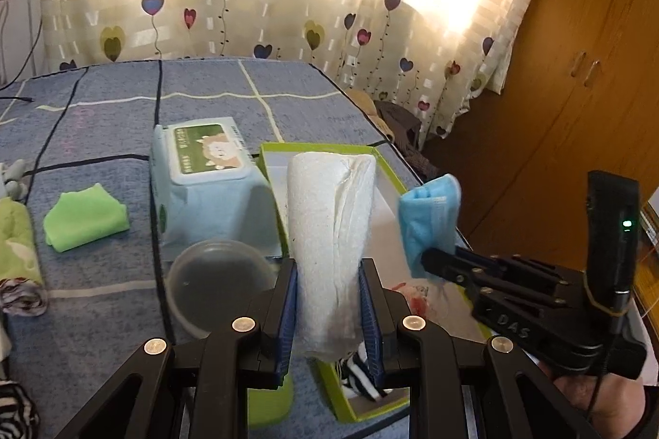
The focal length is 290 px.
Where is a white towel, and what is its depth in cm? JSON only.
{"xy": [330, 190], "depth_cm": 13.5}
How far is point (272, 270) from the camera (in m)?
0.184
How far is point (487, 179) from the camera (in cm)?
94.2
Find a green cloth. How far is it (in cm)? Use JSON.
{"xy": [86, 216], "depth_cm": 20.2}
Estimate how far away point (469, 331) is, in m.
0.235
